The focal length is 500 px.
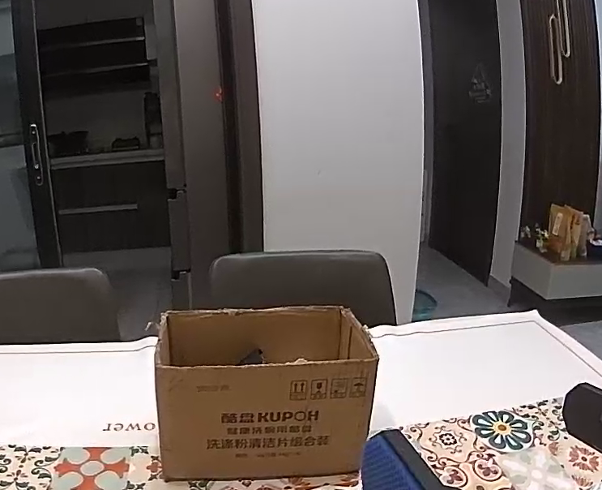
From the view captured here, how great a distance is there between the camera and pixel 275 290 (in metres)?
0.955

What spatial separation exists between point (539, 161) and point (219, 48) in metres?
2.017

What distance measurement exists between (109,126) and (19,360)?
320.2 cm

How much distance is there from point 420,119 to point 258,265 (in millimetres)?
1030

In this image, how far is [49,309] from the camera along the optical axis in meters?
0.829

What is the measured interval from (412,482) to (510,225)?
3137 mm

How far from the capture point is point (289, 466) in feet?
1.703

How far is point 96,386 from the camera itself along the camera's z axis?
2.229ft

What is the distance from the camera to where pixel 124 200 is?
3412 mm

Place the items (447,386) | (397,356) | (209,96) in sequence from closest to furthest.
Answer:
1. (447,386)
2. (397,356)
3. (209,96)

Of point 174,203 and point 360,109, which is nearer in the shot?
point 360,109

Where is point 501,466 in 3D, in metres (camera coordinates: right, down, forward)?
(0.271, 0.261, 0.552)

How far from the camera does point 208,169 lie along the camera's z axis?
5.901 ft

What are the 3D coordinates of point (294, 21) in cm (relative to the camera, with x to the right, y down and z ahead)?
(1.7, -72.4, 152.3)

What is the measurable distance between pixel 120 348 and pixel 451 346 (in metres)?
0.588

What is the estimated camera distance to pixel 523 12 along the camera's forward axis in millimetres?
2479

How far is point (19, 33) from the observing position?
1389mm

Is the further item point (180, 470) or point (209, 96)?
point (209, 96)

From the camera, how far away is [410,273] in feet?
6.118

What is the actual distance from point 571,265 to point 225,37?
2119 mm

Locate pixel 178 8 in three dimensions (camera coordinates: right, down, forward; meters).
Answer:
(-0.390, -0.866, 1.632)

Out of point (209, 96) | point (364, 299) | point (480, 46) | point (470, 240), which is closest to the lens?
point (364, 299)

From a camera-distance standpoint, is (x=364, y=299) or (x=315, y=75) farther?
(x=315, y=75)
